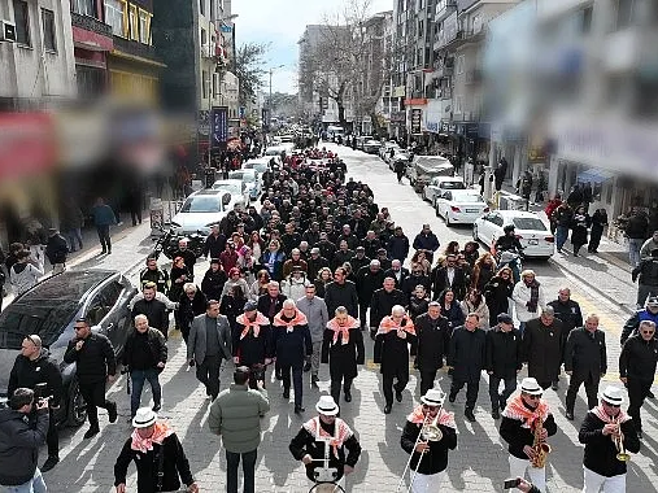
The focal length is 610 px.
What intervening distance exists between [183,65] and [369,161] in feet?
70.9

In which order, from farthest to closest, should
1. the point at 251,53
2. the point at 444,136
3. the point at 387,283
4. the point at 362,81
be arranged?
the point at 362,81 > the point at 251,53 > the point at 444,136 > the point at 387,283

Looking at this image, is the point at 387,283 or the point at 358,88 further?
the point at 358,88

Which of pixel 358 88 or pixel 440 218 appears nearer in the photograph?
pixel 440 218

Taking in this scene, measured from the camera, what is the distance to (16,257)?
479 inches

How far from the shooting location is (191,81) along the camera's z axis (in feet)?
121

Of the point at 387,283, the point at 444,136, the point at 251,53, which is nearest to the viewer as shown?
the point at 387,283

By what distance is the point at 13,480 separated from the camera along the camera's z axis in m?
5.57

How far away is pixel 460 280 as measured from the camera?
11468 mm

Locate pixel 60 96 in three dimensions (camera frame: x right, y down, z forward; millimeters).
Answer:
(-8012, -4469, 18132)

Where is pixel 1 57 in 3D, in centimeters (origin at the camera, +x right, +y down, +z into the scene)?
(-831, -480, 1543)

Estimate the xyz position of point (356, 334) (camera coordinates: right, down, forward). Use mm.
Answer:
(376, 1212, 8475)

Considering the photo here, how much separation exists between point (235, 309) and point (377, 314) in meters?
2.33

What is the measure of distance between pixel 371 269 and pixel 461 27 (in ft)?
119

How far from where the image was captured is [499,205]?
23.9 m

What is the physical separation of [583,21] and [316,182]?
12.5 m

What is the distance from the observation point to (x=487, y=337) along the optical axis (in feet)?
27.5

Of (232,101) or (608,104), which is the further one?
(232,101)

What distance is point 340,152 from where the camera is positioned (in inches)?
2572

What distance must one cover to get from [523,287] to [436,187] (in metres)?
18.2

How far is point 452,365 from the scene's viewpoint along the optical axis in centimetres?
848

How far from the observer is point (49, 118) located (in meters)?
16.9

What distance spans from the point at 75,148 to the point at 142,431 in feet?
45.0
